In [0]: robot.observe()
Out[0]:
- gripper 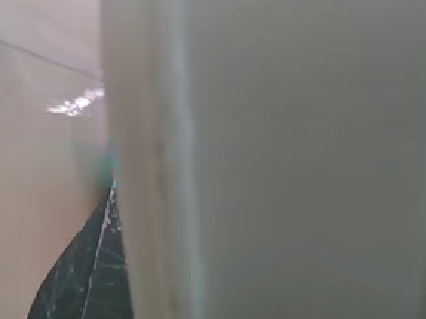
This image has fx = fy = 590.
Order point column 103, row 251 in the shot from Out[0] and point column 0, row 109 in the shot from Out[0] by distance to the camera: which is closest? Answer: Point column 103, row 251 in the shot from Out[0]
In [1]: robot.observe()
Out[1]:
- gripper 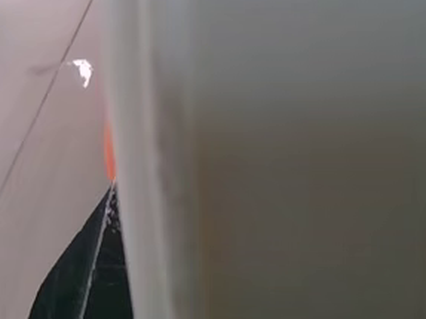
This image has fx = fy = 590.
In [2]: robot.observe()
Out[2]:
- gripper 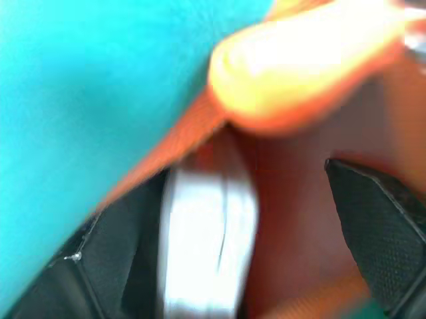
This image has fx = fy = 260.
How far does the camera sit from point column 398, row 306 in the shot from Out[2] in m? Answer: 0.061 meters
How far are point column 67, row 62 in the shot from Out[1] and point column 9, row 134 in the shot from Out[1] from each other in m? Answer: 0.090 meters
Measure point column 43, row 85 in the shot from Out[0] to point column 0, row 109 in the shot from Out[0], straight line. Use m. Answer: 0.048 meters
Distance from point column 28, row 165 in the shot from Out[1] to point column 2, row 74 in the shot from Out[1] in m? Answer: 0.135 meters
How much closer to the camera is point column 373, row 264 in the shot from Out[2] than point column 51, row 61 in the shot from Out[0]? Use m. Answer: 0.270 meters
